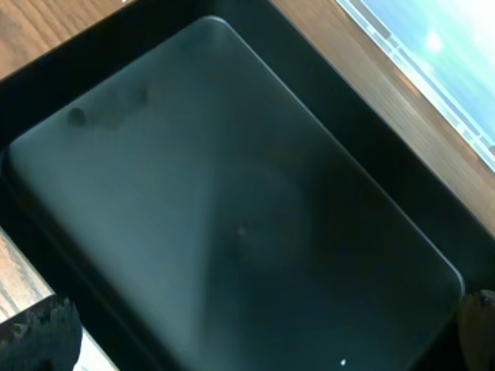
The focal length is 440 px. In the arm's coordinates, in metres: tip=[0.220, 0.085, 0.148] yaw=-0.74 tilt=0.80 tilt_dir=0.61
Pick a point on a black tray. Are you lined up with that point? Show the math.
Black tray: pixel (223, 215)
Spot straight below the gripper: (201, 309)
Error right in the image ≈ 0.011 m
Error up in the image ≈ 0.052 m
Image right, in the arm's axes = (cos(yaw), sin(yaw)) = (cos(-0.74), sin(-0.74)) = (0.738, -0.674)
Image up, in the arm's axes = (-sin(yaw), cos(yaw)) = (0.674, 0.738)
Move = error right * image right + error up * image up = 0.011 * (0.738, -0.674) + 0.052 * (0.674, 0.738) = (0.043, 0.031) m
Target = tip + move = (0.220, 0.085) + (0.043, 0.031) = (0.263, 0.116) m
Distance to move = sqrt(0.043^2 + 0.031^2) = 0.053 m
Lined up (within 0.02 m)? 0.053 >= 0.02, so no
